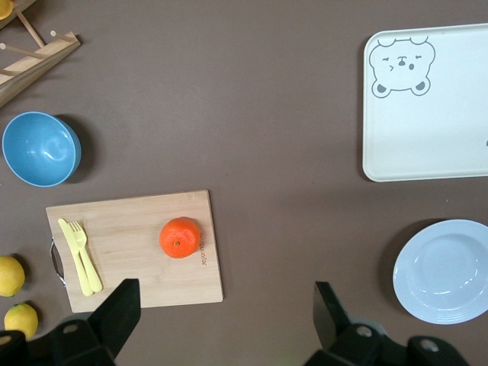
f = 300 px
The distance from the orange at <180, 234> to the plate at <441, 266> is 52 cm.
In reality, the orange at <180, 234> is 7 cm wide.
